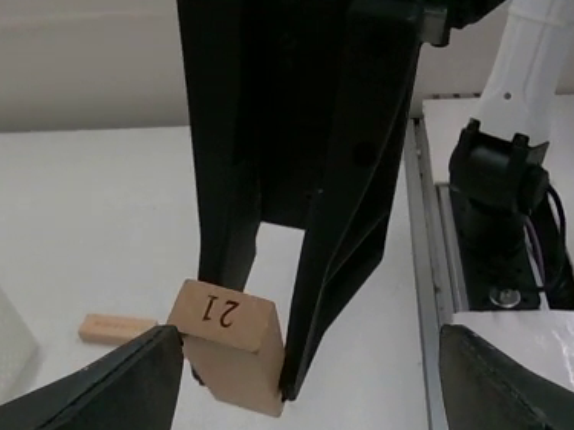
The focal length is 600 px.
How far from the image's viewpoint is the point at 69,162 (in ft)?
2.757

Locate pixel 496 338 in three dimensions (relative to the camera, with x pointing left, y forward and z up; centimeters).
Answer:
(-20.0, 55.1, -11.8)

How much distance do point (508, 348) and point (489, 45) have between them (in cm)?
45.9

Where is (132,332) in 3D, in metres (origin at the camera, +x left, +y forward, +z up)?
(0.149, 0.582, -0.115)

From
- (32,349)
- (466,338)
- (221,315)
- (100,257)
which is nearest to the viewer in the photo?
(466,338)

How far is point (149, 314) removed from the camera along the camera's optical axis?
616mm

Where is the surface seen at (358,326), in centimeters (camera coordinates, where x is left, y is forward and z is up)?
(-7.1, 58.0, -11.0)

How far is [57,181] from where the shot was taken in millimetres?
808

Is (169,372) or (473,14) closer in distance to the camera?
(169,372)

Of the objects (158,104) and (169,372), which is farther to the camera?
(158,104)

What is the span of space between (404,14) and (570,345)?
47.0 cm

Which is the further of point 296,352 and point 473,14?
point 473,14

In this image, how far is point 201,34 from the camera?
7.33 inches

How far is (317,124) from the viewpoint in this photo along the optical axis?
0.688 ft

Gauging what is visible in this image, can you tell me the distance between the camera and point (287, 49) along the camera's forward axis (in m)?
0.197

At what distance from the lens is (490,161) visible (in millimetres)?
542

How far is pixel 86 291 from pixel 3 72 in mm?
440

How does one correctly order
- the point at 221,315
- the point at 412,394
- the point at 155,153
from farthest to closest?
the point at 155,153 → the point at 412,394 → the point at 221,315

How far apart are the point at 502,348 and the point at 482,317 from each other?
3.9 cm

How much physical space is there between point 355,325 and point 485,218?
0.171 m

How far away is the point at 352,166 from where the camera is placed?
0.185m

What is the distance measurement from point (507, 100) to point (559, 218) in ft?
0.620

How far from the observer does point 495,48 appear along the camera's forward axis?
82.5 centimetres
